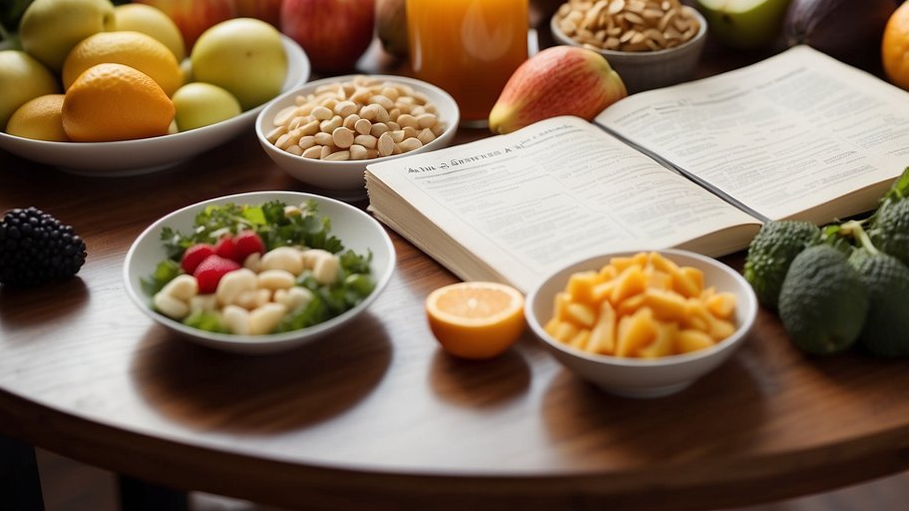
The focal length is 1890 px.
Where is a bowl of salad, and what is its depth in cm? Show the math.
Pixel: (260, 270)
Edge pixels: (126, 279), (394, 260)
Span in pixels = sqrt((394 - 126)^2 + (279 - 260)^2) = 269 px
Physical span: about 14.0 cm
Distance = focal length * physical span / span in pixels = 1890 * 14.0 / 269 = 98.4 cm
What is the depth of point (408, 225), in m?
1.061
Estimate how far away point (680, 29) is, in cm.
121.8
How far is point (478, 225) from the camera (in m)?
1.035
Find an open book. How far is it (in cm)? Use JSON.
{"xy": [671, 167], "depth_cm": 111.4}
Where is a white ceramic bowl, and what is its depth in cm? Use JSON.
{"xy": [118, 149], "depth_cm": 111.5}
